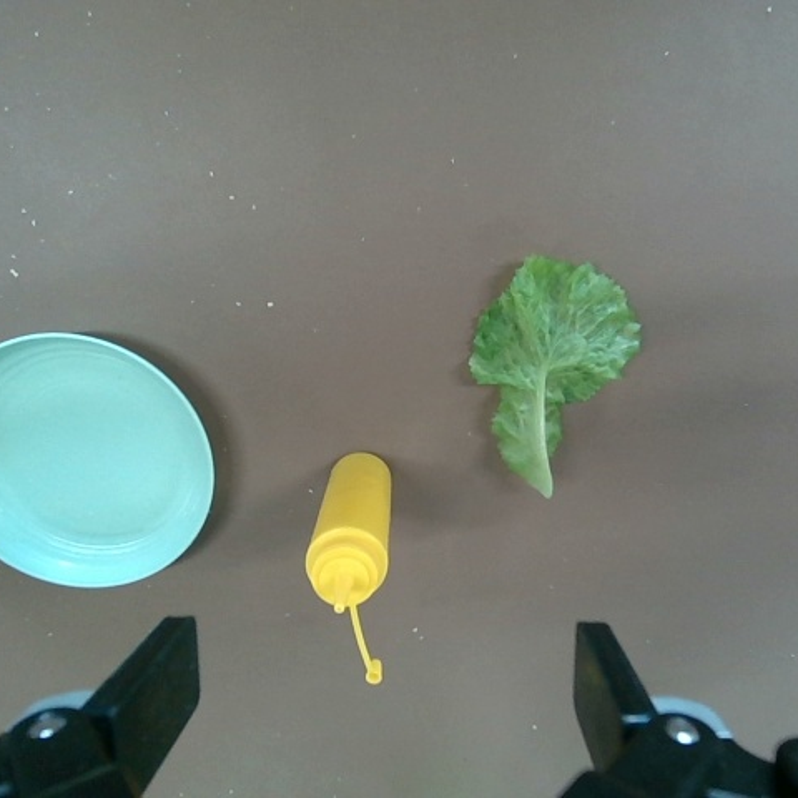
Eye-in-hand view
**Slicing the image top to bottom at a point between the mustard bottle at [348, 557] and the lettuce leaf at [557, 336], would the mustard bottle at [348, 557] be in the left or right half?**
left

**For an arm entering from the right edge of the camera's view, which of the mustard bottle at [348, 557] or the lettuce leaf at [557, 336] is first in line?**
the lettuce leaf

**Cropping away the lower part of the picture bit by bit, which of the mustard bottle at [348, 557] or the lettuce leaf at [557, 336] is the last to remain?**
the lettuce leaf

